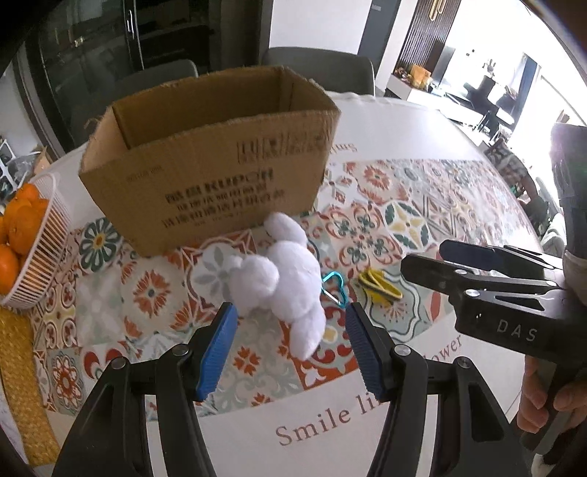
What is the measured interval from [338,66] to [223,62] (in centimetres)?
106.0

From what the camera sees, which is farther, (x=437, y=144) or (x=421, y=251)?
(x=437, y=144)

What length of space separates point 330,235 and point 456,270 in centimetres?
19.3

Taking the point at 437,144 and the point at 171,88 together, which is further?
the point at 437,144

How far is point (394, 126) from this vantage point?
1.530ft

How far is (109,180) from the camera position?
0.130 meters

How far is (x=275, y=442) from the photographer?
17.1 cm

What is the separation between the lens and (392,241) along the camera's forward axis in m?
0.298

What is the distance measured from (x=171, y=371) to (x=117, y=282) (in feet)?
0.801

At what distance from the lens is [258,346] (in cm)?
22.0

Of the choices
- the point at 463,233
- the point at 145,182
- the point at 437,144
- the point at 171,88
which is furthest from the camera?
the point at 437,144

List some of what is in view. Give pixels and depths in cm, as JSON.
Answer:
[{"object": "white plush bunny", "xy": [283, 279], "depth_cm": 20.0}, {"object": "open cardboard box", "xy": [216, 175], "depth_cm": 18.3}]

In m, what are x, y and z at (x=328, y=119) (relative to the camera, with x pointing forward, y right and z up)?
(0.170, 0.032, 0.112)

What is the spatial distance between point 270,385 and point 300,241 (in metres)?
0.157

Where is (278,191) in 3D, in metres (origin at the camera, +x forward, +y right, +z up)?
(0.236, -0.013, 0.062)

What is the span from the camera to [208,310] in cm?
23.1

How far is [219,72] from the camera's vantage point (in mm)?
204

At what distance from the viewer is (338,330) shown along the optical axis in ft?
0.774
